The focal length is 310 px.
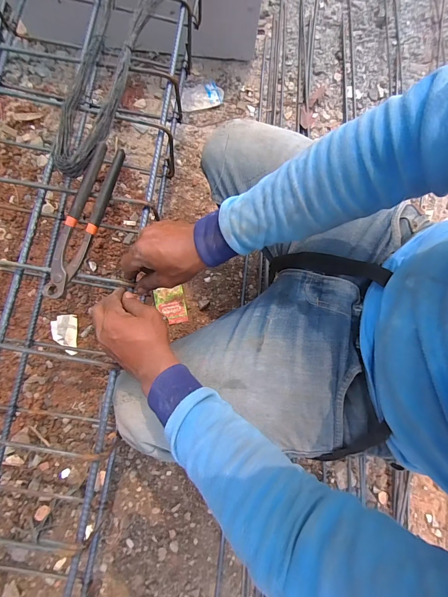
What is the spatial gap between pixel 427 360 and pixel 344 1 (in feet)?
3.576

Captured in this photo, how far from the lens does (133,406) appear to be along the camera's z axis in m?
0.423

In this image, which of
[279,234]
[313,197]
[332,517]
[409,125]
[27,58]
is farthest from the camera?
[27,58]

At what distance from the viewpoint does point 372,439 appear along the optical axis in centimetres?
36.9

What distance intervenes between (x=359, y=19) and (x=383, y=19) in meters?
0.067

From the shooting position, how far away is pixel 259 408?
0.378 m

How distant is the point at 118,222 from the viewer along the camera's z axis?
2.384ft

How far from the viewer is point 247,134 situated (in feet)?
1.534

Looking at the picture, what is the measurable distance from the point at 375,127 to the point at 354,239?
175 millimetres

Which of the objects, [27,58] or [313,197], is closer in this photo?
[313,197]

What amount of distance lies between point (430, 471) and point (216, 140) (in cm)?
51.2

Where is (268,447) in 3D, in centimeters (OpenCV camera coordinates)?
(4.2, 14.0, 28.9)

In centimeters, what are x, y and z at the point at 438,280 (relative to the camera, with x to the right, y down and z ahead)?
(20.3, -1.7, 29.2)

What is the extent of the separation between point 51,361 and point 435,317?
683 millimetres

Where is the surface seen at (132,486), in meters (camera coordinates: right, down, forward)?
(-0.184, 0.376, 0.619)

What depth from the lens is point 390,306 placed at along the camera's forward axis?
33.1cm

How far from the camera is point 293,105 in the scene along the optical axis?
81.2 centimetres

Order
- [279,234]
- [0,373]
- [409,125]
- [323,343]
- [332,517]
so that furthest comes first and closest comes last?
[0,373] → [323,343] → [279,234] → [409,125] → [332,517]

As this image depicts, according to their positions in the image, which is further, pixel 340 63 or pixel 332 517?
pixel 340 63

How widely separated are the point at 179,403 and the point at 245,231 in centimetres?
19.4

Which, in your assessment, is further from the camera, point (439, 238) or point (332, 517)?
point (439, 238)

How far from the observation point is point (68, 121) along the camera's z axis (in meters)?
0.435

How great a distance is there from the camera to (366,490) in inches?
24.87
